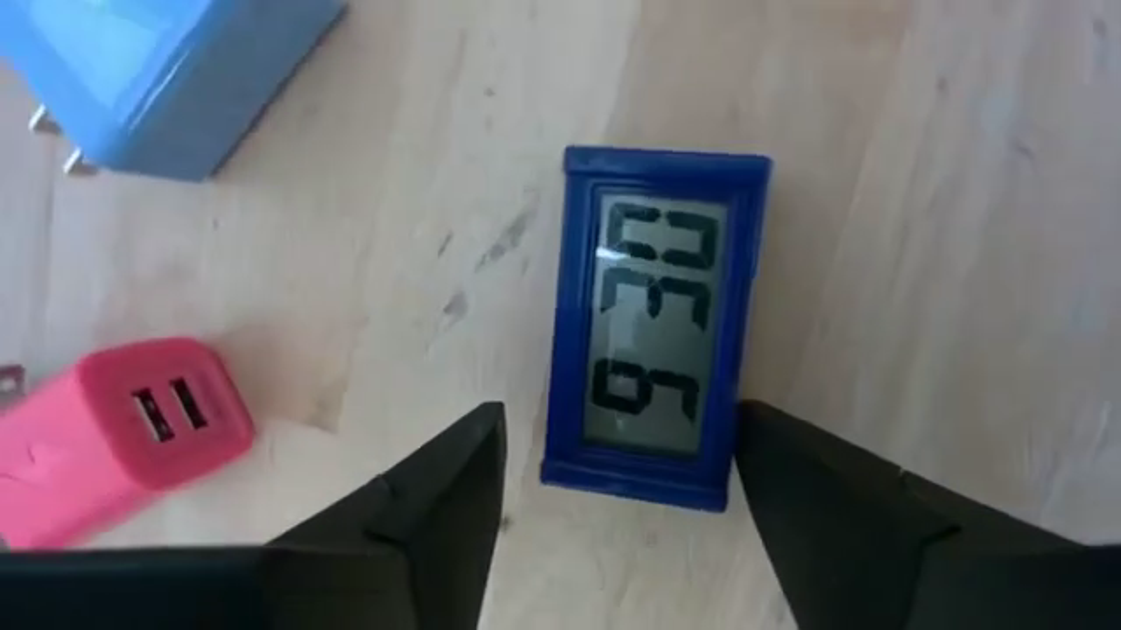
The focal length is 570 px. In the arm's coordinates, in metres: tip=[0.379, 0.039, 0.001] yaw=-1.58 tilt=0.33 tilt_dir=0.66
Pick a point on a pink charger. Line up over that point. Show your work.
Pink charger: at (121, 464)
Going straight down, the gripper lands at: (617, 419)
Gap right in the picture ≈ -0.095 m
Gap up in the picture ≈ -0.009 m
Picture right, in the arm's axes = (cos(yaw), sin(yaw)) = (cos(-1.58), sin(-1.58)) = (-0.009, -1.000)
Picture up, in the arm's axes = (-sin(yaw), cos(yaw)) = (1.000, -0.009)
Move = gap right × picture right + gap up × picture up = -0.095 × (-0.009, -1.000) + (-0.009) × (1.000, -0.009) = (-0.008, 0.095) m
Goal = tip + move = (0.379, 0.039) + (-0.008, 0.095) = (0.371, 0.134) m
Distance to move = √((-0.008)² + 0.095²) = 0.095 m
Lined up to begin with (within 0.02 m)? 0.095 ≥ 0.02, so no
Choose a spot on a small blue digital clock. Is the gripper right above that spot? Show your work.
Small blue digital clock: at (657, 324)
Going straight down, the gripper lands at: (617, 419)
Gap right in the picture ≈ 0.008 m
Gap up in the picture ≈ 0.020 m
Picture right, in the arm's axes = (cos(yaw), sin(yaw)) = (cos(-1.58), sin(-1.58)) = (-0.009, -1.000)
Picture up, in the arm's axes = (-sin(yaw), cos(yaw)) = (1.000, -0.009)
Move = gap right × picture right + gap up × picture up = 0.008 × (-0.009, -1.000) + 0.020 × (1.000, -0.009) = (0.020, -0.008) m
Goal = tip + move = (0.379, 0.039) + (0.020, -0.008) = (0.399, 0.031) m
Distance to move = √(0.020² + (-0.008)²) = 0.022 m
Lined up (within 0.02 m)? 0.022 ≥ 0.02, so no
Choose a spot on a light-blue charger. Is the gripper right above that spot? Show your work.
Light-blue charger: at (176, 70)
Going straight down, the gripper lands at: (617, 419)
Gap right in the picture ≈ -0.084 m
Gap up in the picture ≈ 0.067 m
Picture right, in the arm's axes = (cos(yaw), sin(yaw)) = (cos(-1.58), sin(-1.58)) = (-0.009, -1.000)
Picture up, in the arm's axes = (-sin(yaw), cos(yaw)) = (1.000, -0.009)
Move = gap right × picture right + gap up × picture up = -0.084 × (-0.009, -1.000) + 0.067 × (1.000, -0.009) = (0.068, 0.083) m
Goal = tip + move = (0.379, 0.039) + (0.068, 0.083) = (0.447, 0.122) m
Distance to move = √(0.068² + 0.083²) = 0.107 m
Lined up (within 0.02 m)? 0.107 ≥ 0.02, so no
